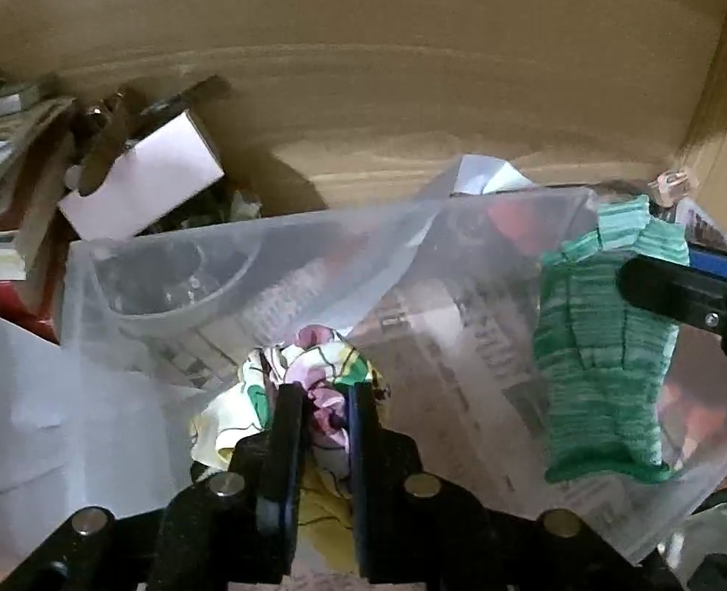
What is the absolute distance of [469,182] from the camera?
0.307 m

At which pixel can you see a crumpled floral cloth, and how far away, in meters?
(312, 357), 0.123 meters

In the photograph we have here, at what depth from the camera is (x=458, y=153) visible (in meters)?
0.301

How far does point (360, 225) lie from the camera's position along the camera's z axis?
18.1 centimetres

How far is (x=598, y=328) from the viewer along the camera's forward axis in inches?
5.89

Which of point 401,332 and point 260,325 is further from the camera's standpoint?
point 401,332

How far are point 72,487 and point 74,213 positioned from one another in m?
0.127

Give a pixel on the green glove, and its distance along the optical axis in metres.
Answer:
(602,354), 0.148 metres

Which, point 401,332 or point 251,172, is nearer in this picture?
point 401,332

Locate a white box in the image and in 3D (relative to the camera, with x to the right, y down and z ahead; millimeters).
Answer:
[144,178], at (-91, -49, 169)

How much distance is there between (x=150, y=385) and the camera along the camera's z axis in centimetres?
17.9

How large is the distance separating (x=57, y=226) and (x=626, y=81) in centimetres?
39.7

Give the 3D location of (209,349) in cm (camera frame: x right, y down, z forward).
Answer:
(-7.2, 2.5, 20.2)

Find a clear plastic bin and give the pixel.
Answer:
(698, 475)

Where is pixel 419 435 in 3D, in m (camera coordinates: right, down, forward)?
(0.026, 0.063, 0.196)

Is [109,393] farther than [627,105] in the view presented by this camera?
No

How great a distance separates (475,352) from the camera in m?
0.233

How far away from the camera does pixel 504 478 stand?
186 mm

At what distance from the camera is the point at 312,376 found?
4.64 inches

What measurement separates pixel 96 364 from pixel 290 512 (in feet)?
0.300

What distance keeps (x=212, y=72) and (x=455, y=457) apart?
22.7cm
